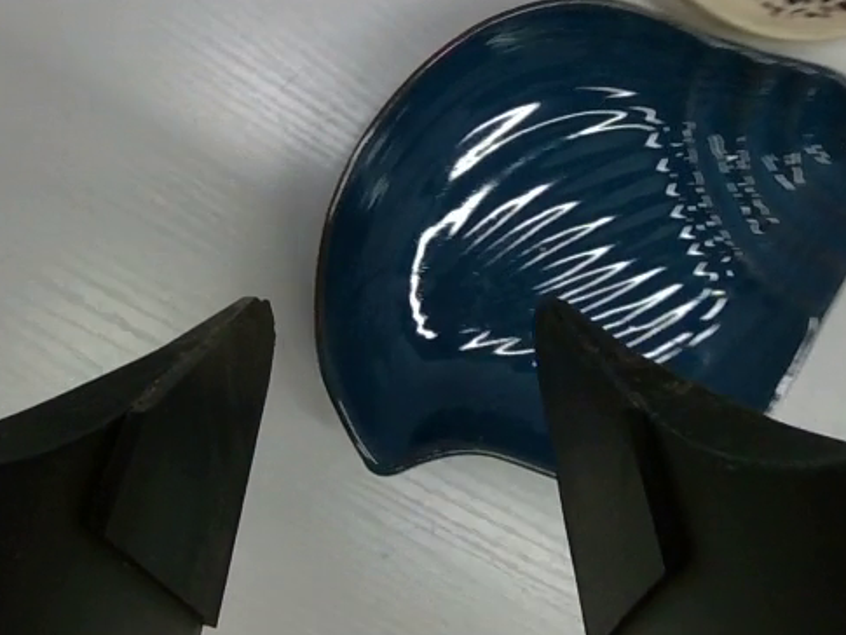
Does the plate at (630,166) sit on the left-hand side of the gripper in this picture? no
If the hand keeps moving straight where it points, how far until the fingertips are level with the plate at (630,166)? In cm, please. 7.4 cm ahead.
